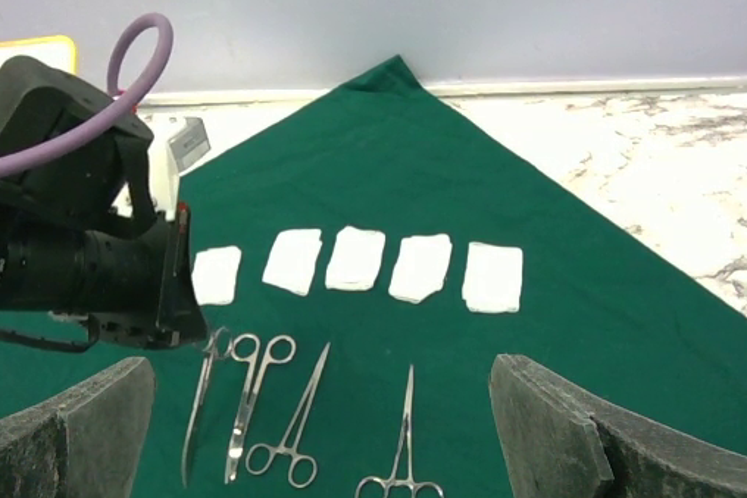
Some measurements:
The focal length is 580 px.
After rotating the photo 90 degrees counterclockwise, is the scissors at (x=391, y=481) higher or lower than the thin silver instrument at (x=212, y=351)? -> higher
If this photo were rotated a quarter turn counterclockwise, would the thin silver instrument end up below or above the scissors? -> below
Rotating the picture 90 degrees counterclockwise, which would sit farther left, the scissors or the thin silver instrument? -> the thin silver instrument
